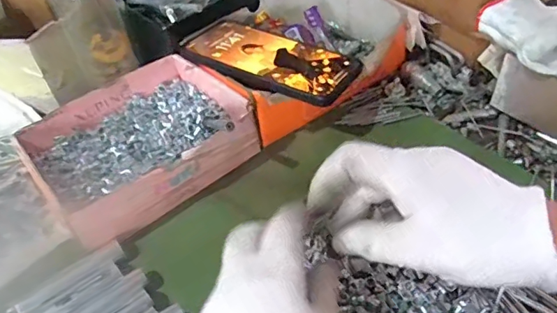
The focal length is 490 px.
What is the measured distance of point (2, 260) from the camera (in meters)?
0.392

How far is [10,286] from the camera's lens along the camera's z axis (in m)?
0.367

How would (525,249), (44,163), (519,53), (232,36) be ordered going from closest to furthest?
1. (525,249)
2. (519,53)
3. (44,163)
4. (232,36)

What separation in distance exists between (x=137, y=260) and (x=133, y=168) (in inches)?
3.29

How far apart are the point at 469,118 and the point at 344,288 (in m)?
0.219

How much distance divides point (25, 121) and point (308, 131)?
11.77 inches

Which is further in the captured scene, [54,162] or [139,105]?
[139,105]

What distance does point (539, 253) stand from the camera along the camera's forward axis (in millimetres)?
235

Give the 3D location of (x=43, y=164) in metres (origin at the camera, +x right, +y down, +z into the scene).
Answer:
(-0.209, 0.007, 0.437)

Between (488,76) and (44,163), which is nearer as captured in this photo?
(44,163)

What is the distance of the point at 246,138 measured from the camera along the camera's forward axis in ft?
1.404

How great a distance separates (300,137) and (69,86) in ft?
0.803

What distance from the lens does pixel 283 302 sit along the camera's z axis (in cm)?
23.2

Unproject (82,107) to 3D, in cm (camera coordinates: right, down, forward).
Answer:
(-18.6, -4.6, 46.6)

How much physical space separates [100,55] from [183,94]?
0.277 ft

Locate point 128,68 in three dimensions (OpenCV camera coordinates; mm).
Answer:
(-155, -90, 506)

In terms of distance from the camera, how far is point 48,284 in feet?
1.201

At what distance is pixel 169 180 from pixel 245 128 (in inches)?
3.05

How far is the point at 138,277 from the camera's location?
0.362m

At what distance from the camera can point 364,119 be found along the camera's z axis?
1.546 ft

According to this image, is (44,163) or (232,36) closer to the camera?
(44,163)

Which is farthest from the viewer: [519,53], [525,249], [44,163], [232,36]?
[232,36]

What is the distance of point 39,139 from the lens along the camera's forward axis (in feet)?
1.468
